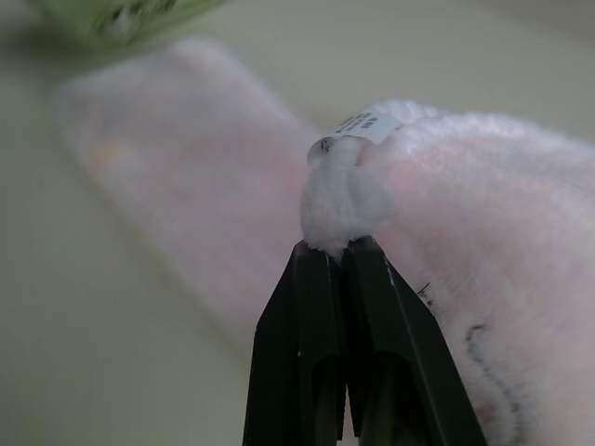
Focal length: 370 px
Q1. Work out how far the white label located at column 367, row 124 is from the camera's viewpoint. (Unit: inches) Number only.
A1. 4.1

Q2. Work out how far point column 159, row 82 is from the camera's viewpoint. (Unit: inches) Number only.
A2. 10.9

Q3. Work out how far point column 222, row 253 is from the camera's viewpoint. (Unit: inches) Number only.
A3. 7.1

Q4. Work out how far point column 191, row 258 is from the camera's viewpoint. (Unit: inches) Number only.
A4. 7.0

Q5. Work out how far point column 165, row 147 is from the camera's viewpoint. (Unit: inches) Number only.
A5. 9.0

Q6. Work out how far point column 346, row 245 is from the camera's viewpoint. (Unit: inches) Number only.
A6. 3.0

